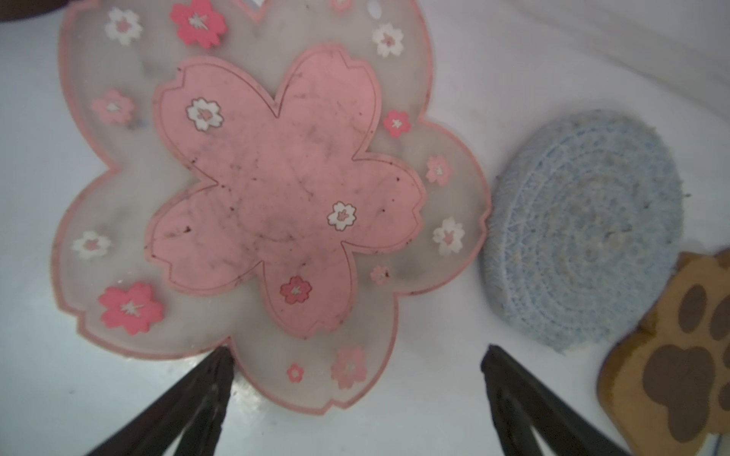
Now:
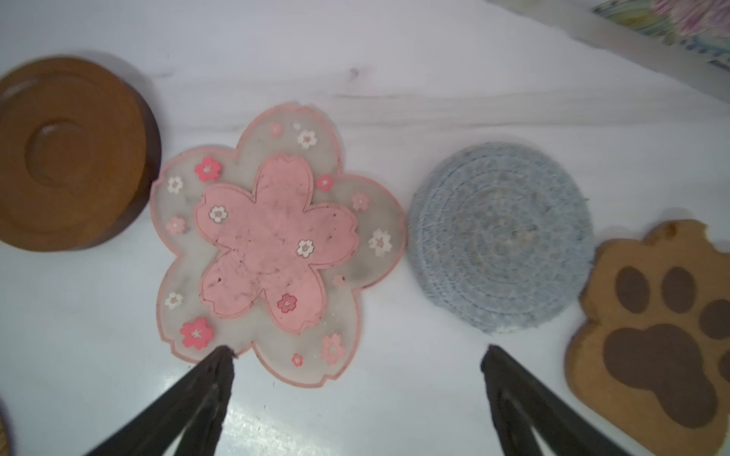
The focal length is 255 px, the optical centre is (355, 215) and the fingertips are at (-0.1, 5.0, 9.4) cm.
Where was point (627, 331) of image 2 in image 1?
[671, 348]
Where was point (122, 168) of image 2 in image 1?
out of view
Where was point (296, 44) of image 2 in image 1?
out of view
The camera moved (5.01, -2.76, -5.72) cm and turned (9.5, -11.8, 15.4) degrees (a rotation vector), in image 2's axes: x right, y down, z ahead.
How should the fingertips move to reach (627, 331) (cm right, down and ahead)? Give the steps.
Match in image 1: (671, 348)
Lens distortion: small
Without the rotation = (671, 348) rotated by (-9.5, 11.8, -15.4) degrees = (956, 327)
Disparity in x = 956 - 627 = 329 px
Pixels from centre = 956 - 355 = 601 px
Depth = (focal length * move right - pixels from centre * move ahead) / disparity = (255 * 5.01 - 601 * (-5.72)) / 329 = (1277.55 - (-3437.72)) / 329 = 4715.27 / 329 = 14.3 cm
Right of the camera ~ 15.2 cm
Down from the camera ~ 6.1 cm
Offset = (right, down, depth) - fingertips = (15.2, 6.1, 14.3) - (-0.1, 5.0, 9.4) = (15.3, 1.1, 4.9) cm
Between the fingers? no
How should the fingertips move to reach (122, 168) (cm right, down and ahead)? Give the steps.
Match in image 1: out of view, so can't triangulate
Estimated depth ~ 14.9 cm
Right of the camera ~ -13.7 cm
Down from the camera ~ -2.5 cm
Offset = (right, down, depth) - fingertips = (-13.7, -2.5, 14.9) - (-0.1, 5.0, 9.4) = (-13.6, -7.5, 5.5) cm
Between the fingers? no
